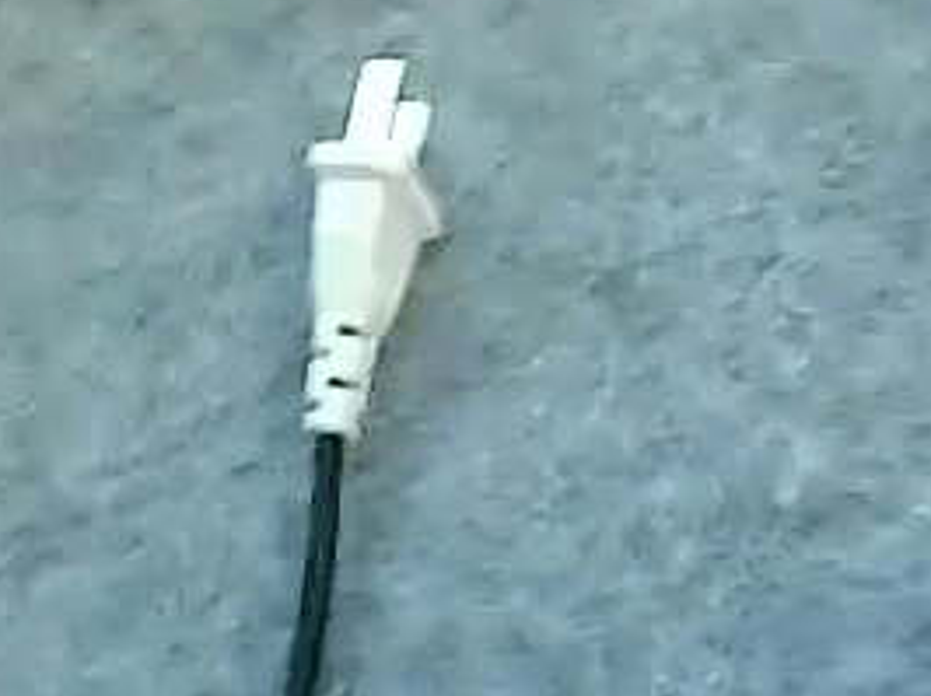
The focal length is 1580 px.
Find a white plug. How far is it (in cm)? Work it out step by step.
Position in the image: (376, 215)
Edges: (311, 247), (416, 249)
Apparent size = √((416 − 311)² + (249 − 247)²) = 105 px
Real size ≈ 1.5 cm
Depth = focal length × real size / apparent size = 1580 × 1.5 / 105 = 22.6 cm
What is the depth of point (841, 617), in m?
0.19
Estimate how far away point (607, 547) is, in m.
0.20
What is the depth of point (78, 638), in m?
0.21
